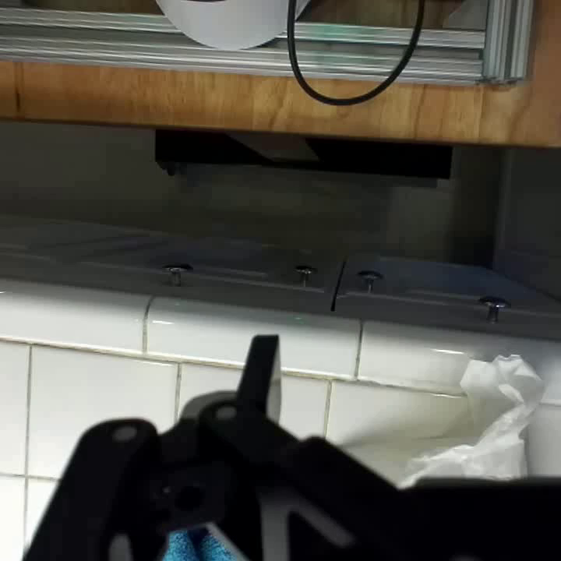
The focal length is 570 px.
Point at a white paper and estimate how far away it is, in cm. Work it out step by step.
Pixel: (232, 24)
Endpoints: (174, 25), (285, 25)
Span in the image = 285 - 174 = 111 px
Actual span ~ 9.8 cm
Depth = focal length * actual span / span in the image = 570 * 9.8 / 111 = 50.3 cm
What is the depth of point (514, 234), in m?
1.07
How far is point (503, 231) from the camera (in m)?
1.15
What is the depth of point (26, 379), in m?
0.43
